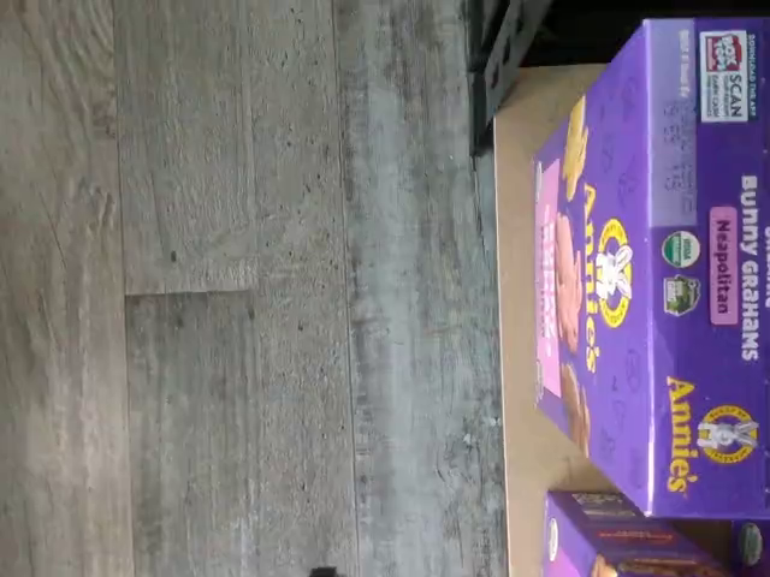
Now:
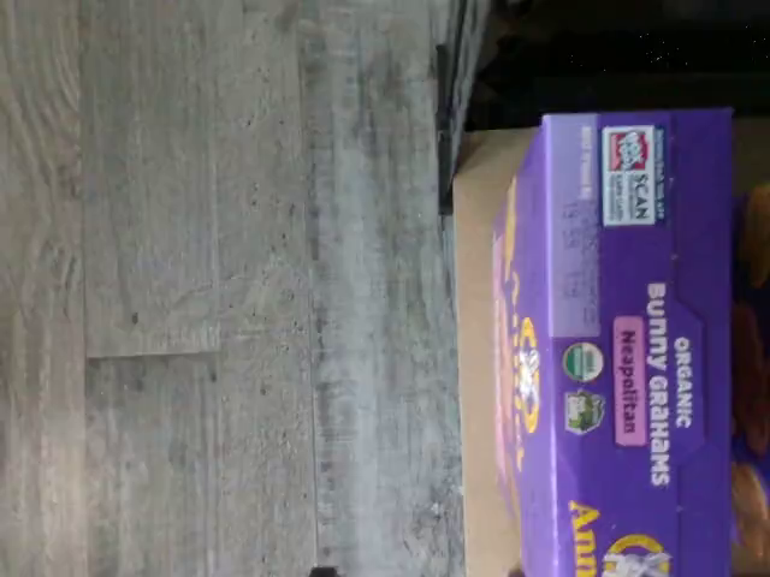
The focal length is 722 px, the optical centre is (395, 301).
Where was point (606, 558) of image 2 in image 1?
[701, 426]
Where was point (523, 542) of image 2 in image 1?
[595, 436]
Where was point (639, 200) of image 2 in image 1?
[734, 98]
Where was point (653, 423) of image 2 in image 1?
[745, 304]
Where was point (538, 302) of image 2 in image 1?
[630, 199]
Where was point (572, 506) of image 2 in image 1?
[669, 381]
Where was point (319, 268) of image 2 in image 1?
[353, 208]
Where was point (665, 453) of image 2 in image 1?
[755, 331]
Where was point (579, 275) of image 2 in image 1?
[678, 169]
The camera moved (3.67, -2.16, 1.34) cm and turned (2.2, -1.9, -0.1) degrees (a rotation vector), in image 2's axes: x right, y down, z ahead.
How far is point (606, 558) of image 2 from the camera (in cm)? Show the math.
Same point in image 1: (701, 426)
Lens distortion: small
Without the rotation = (701, 426) rotated by (-2.2, 1.9, 0.1) degrees = (732, 457)
Parallax in x = 732 − 606 = 126 px
Pixels from centre = 732 − 395 = 337 px
Depth = (focal length × move right − pixels from centre × move ahead) / parallax = (722 × 3.67 − 337 × 1.34) / 126 = (2649.74 − 451.58) / 126 = 2198.16 / 126 = 17.4 cm
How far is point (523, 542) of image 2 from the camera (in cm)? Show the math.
Same point in image 1: (595, 436)
Lens distortion: small
Without the rotation = (595, 436) rotated by (-2.2, 1.9, 0.1) degrees = (622, 467)
Parallax in x = 622 − 523 = 99 px
Pixels from centre = 622 − 395 = 227 px
Depth = (focal length × move right − pixels from centre × move ahead) / parallax = (722 × 3.67 − 227 × 1.34) / 99 = (2649.74 − 304.18) / 99 = 2345.56 / 99 = 23.7 cm
